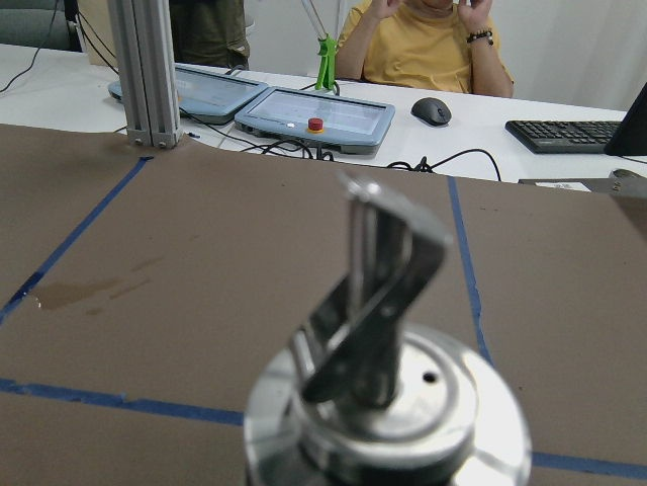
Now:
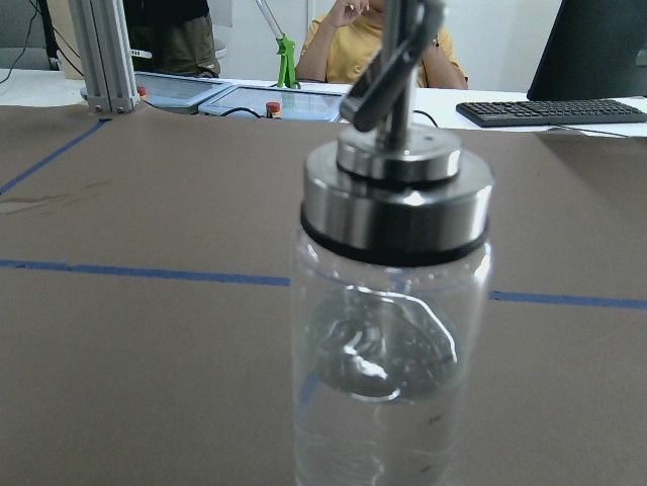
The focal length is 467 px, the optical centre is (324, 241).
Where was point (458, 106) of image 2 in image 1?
[508, 124]
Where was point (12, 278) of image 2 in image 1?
[68, 420]
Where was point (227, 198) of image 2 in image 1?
[291, 292]
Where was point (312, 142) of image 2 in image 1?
hidden
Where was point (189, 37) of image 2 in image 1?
[220, 18]
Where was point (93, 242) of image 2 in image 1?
[151, 361]
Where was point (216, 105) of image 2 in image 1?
[254, 116]
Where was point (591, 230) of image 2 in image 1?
out of view
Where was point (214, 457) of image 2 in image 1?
out of view
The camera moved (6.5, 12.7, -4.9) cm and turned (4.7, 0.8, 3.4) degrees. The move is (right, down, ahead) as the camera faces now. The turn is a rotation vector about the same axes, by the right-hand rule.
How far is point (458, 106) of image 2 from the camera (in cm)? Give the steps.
Match in image 1: (508, 124)
Lens distortion: small
With the camera's turn undone = (508, 124) rotated by (-4.7, -0.8, -3.4) degrees = (491, 154)
Disparity in y = 154 - 106 = 48 px
Pixels from centre = 154 - 241 = -87 px
Depth = (focal length * move down - pixels from centre * move ahead) / disparity = (467 * 12.7 - (-87) * (-4.9)) / 48 = (5930.9 - 426.3) / 48 = 5504.6 / 48 = 114.7 cm
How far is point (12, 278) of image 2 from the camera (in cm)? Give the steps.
Match in image 1: (68, 420)
Lens distortion: small
With the camera's turn undone = (68, 420) rotated by (-4.7, -0.8, -3.4) degrees = (62, 483)
Disparity in y = 483 - 278 = 205 px
Pixels from centre = 483 - 241 = 242 px
Depth = (focal length * move down - pixels from centre * move ahead) / disparity = (467 * 12.7 - 242 * (-4.9)) / 205 = (5930.9 - (-1185.8)) / 205 = 7116.7 / 205 = 34.7 cm
